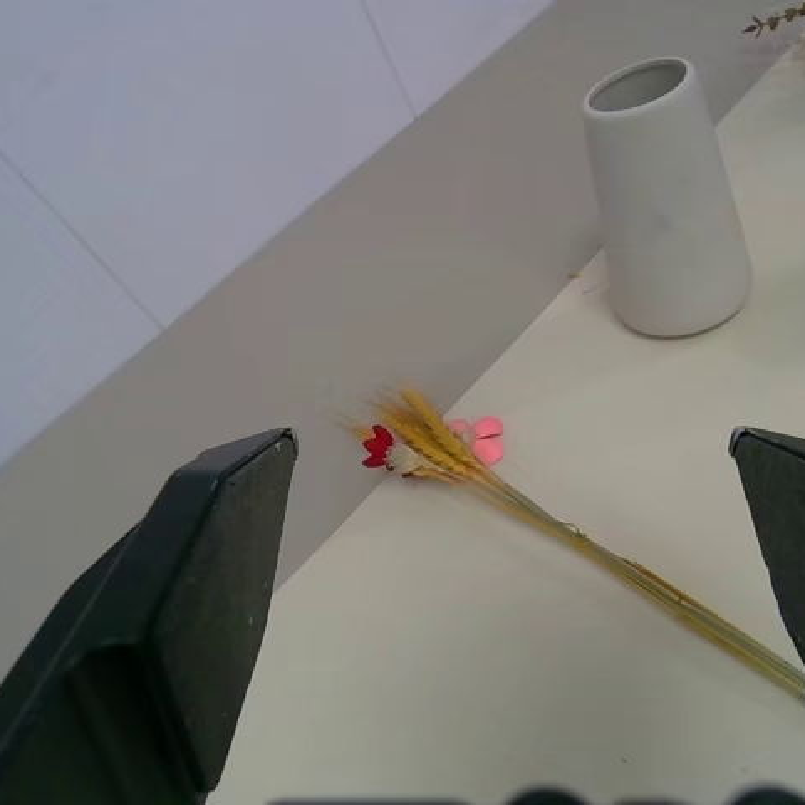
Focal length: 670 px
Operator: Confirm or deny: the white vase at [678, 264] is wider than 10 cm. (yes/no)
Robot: no
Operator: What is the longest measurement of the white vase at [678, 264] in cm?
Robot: about 14.4 cm
